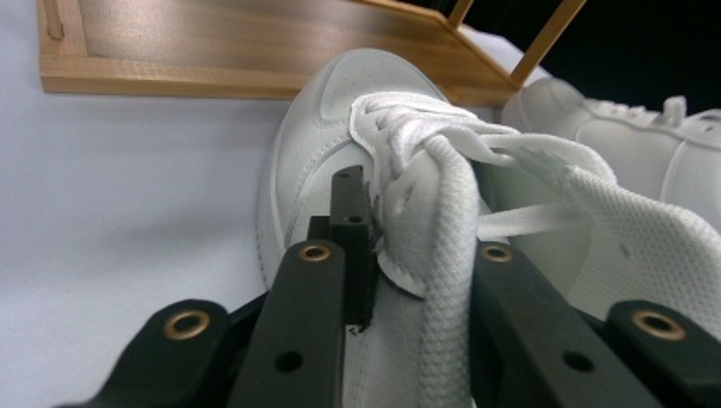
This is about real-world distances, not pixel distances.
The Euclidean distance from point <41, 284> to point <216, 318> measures 10.8 centimeters.
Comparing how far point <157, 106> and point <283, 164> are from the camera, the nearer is point <283, 164>.
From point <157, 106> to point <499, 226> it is 19.2 centimeters.
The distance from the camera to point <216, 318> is 6.0 centimeters.
